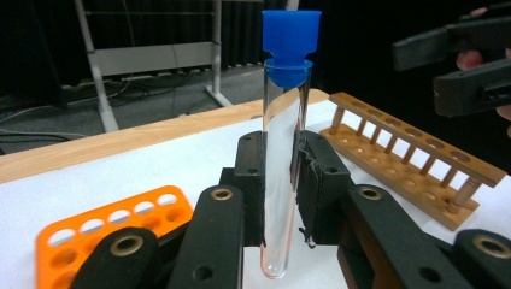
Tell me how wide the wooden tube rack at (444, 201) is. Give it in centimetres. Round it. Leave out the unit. 9
